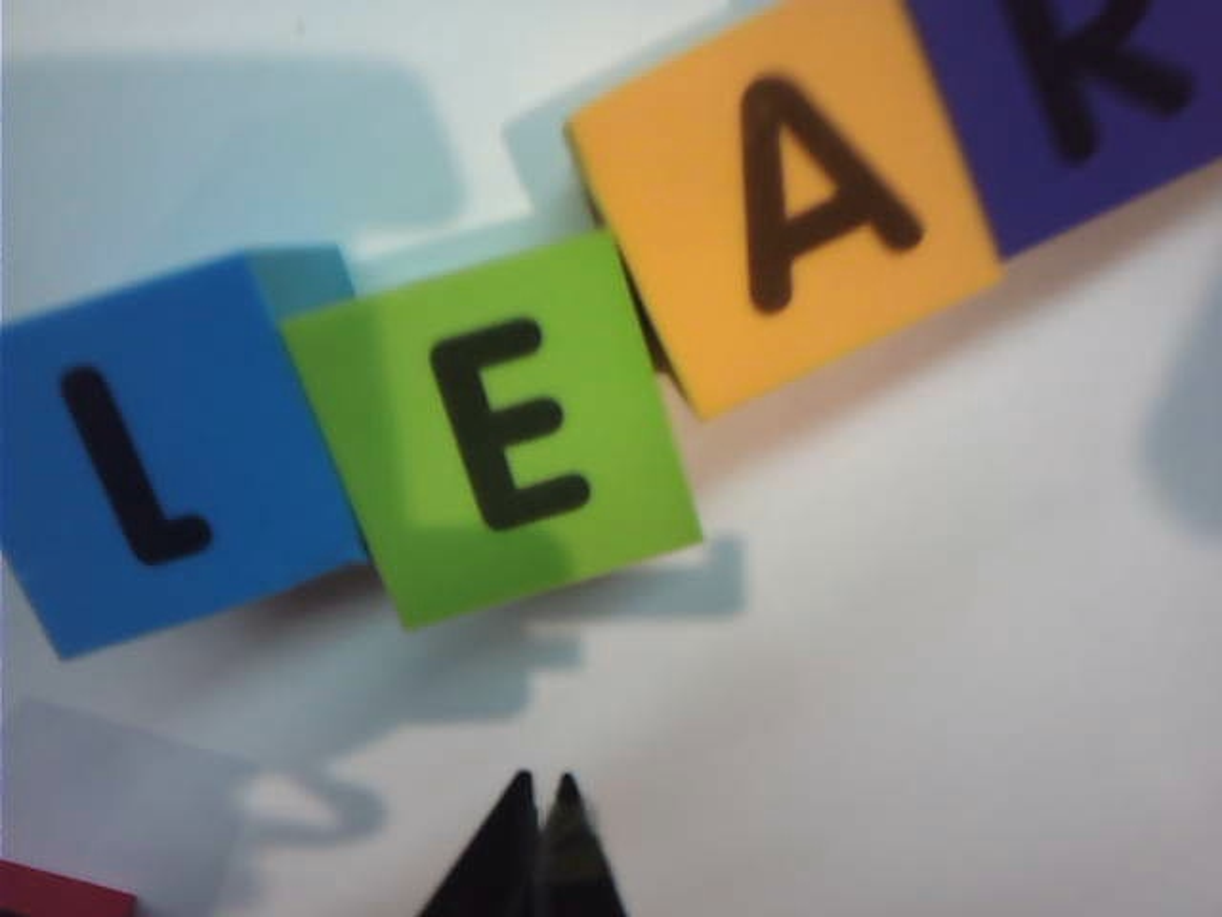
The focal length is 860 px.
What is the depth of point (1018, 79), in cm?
12.2
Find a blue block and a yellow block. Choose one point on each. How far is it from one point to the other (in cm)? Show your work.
Blue block: at (172, 482), depth ≈ 12.4 cm
Yellow block: at (663, 142), depth ≈ 12.0 cm
Offset across the image ≈ 8.4 cm
Depth offset = 12.4 − 12.0 = 0.4 cm
Total distance = √(offset across the image² + depth offset²) = √(8.4² + 0.4²) = 8.4 cm
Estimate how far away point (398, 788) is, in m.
0.199
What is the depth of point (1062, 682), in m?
0.205
